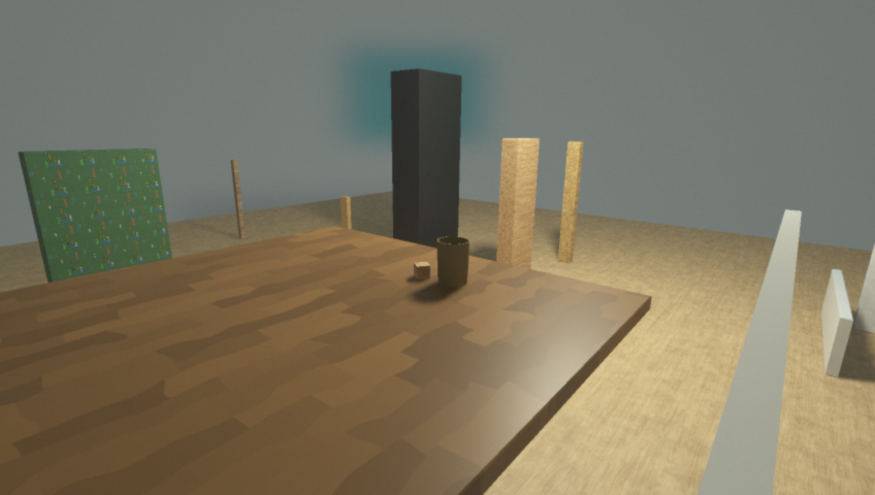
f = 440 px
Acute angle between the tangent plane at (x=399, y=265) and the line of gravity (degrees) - 90°
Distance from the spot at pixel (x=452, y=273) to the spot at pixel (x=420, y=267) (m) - 0.08 metres
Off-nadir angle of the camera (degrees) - 75°
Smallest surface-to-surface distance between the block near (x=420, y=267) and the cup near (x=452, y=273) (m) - 0.02 metres
